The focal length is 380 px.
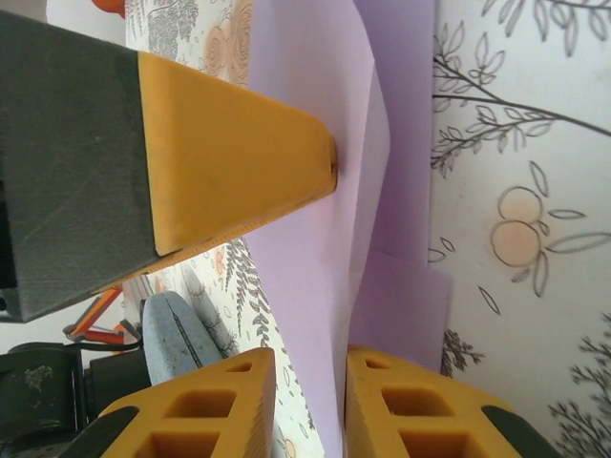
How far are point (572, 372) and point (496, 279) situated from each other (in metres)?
0.021

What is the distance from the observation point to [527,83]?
0.239 feet

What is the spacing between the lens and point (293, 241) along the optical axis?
142mm

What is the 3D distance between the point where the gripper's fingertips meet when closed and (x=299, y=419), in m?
0.080

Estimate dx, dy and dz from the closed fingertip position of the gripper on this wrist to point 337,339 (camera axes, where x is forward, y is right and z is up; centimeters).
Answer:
(0.4, 0.7, 0.5)

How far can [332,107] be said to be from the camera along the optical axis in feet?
0.368

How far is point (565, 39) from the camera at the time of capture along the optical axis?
0.067 meters

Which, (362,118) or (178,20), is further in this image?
(178,20)

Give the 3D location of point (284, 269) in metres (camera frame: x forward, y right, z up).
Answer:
(0.151, -0.009, -0.017)

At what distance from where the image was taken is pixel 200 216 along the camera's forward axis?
2.72 inches

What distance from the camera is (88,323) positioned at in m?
0.639

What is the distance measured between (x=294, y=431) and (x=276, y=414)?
0.016 metres

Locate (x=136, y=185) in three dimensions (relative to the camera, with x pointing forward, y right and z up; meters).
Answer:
(0.066, -0.030, 0.008)

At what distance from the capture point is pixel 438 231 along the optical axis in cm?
9.3

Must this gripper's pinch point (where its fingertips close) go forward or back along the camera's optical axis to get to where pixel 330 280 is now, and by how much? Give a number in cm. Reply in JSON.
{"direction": "forward", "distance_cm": 2.9}

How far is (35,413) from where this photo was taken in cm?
28.7

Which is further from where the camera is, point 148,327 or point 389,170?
point 148,327

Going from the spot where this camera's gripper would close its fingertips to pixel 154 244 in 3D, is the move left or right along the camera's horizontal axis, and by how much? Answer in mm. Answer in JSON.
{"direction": "left", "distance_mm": 28}

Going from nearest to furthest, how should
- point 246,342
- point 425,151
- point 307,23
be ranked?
point 425,151 → point 307,23 → point 246,342

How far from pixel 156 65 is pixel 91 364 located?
36.5 cm

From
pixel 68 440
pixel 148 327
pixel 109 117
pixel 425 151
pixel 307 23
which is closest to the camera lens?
pixel 109 117

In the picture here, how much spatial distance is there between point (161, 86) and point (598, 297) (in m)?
0.084

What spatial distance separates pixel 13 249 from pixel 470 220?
0.308ft

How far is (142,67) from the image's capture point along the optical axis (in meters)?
0.063

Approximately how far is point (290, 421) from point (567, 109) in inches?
6.09

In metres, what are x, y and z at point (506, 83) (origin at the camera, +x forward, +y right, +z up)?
(0.076, 0.041, 0.030)

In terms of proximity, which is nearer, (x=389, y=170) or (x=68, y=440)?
(x=389, y=170)
